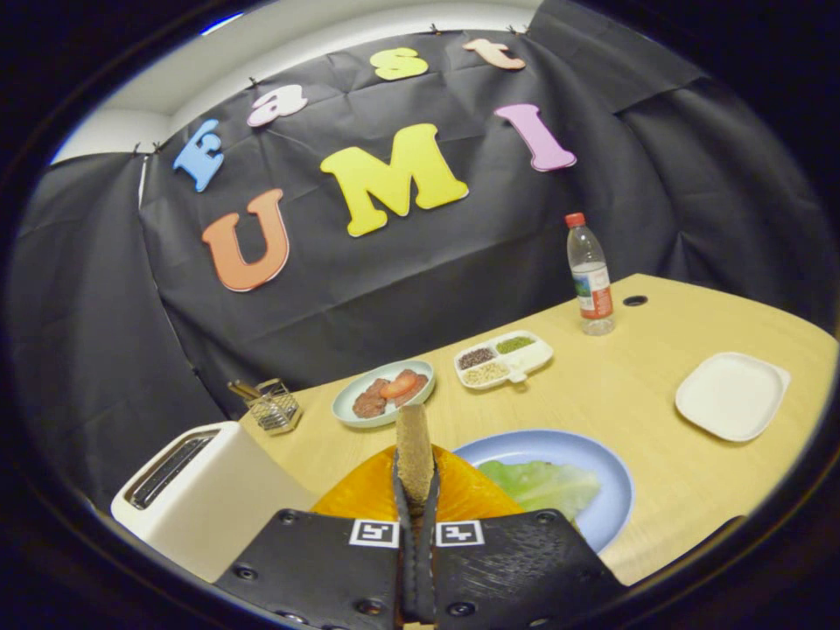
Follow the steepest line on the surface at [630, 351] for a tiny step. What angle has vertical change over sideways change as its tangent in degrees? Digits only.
0
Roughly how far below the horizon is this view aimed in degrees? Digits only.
12
